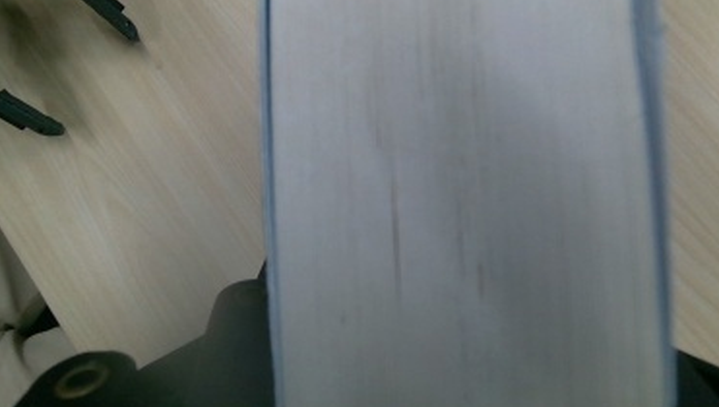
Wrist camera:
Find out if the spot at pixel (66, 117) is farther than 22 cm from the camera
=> Yes
